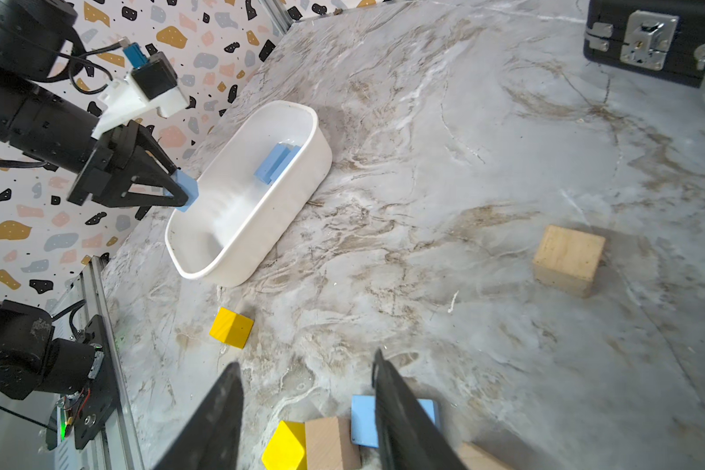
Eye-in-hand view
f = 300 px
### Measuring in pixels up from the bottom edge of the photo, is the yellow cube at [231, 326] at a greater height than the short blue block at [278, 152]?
no

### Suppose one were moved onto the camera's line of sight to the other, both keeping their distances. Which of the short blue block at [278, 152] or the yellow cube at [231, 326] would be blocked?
the short blue block

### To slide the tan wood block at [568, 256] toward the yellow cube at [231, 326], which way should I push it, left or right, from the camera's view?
left

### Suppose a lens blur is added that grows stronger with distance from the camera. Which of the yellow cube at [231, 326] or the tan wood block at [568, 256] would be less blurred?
the tan wood block

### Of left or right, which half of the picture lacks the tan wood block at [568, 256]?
left

